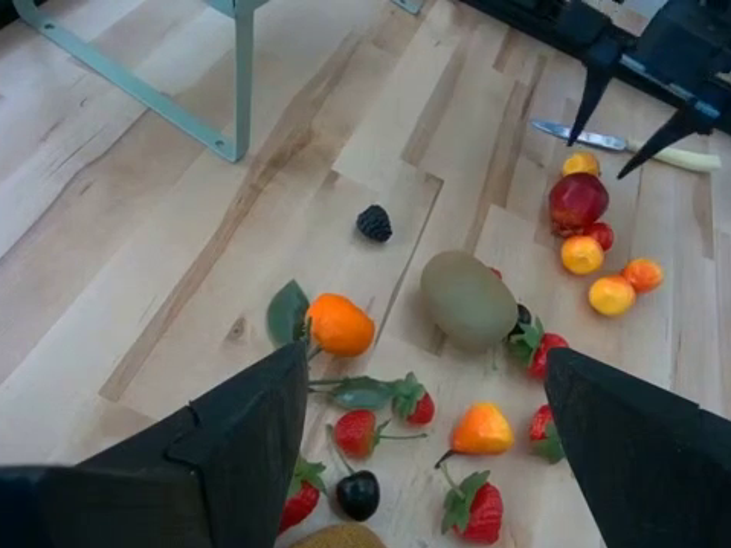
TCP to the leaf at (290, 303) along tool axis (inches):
7.9
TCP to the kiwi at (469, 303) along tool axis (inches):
7.7
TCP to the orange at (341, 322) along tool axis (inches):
6.5
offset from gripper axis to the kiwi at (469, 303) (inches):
1.7 to the right; 2.6 down
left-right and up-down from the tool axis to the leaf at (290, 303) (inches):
2.8 to the left; 2.7 down
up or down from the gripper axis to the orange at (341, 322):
down
